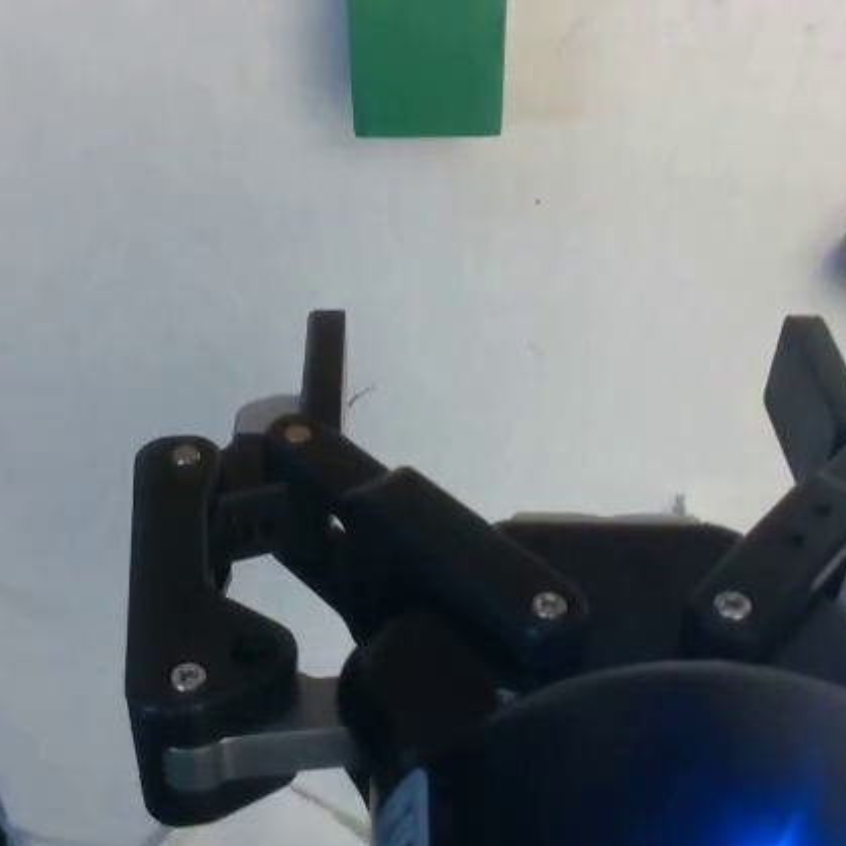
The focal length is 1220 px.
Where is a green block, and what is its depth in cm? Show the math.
Pixel: (425, 55)
Opposite edges: (352, 68), (503, 68)
Apparent size = 503 - 352 = 151 px
Physical size ~ 4.8 cm
Depth = focal length * physical size / apparent size = 1220 * 4.8 / 151 = 38.8 cm
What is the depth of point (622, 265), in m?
0.49
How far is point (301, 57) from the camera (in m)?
0.44
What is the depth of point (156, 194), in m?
0.48
